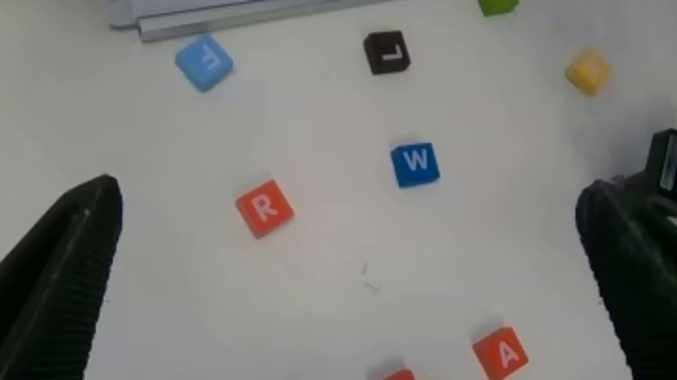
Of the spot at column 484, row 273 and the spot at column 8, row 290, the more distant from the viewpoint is the spot at column 484, row 273.
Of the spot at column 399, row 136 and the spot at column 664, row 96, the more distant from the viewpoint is the spot at column 664, row 96.
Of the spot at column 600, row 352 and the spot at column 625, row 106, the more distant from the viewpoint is the spot at column 625, row 106.
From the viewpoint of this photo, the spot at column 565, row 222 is 0.523 meters away.
